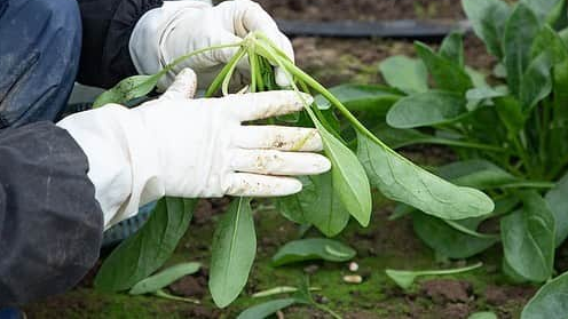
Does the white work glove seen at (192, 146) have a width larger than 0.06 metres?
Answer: Yes
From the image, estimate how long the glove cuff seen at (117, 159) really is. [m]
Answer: 0.10 metres
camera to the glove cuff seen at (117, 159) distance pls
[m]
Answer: 1.43 metres
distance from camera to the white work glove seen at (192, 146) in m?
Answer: 1.45 metres
